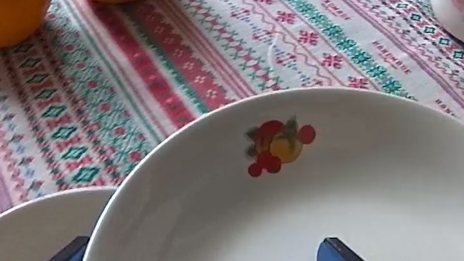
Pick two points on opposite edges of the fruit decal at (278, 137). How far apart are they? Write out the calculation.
True size: about 1.5 cm
Edge pixels: (275, 120), (284, 163)
Size in pixels = sqrt((284 - 275)^2 + (163 - 120)^2) = 44 px
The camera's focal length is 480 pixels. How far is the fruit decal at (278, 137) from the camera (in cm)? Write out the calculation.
Distance from the camera = focal length * true size / size in pixels = 480 * 1.5 / 44 = 16.4 cm
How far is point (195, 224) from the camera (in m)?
0.152
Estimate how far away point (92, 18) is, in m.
0.353
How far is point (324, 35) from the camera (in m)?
0.362
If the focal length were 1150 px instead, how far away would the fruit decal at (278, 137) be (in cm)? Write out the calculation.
Distance from the camera = focal length * true size / size in pixels = 1150 * 1.5 / 44 = 39.2 cm
